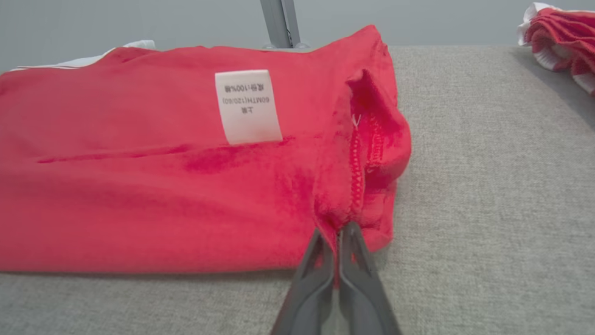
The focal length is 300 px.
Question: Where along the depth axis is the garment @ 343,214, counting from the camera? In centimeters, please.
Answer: Roughly 10.2 cm

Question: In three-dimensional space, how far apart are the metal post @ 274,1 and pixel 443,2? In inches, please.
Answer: Roughly 12.2 in

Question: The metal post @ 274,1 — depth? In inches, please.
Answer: Roughly 24.3 in

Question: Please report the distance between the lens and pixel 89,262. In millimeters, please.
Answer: Roughly 131 mm

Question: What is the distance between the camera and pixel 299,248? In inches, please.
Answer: Roughly 4.4 in

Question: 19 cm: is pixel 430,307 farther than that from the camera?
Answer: No

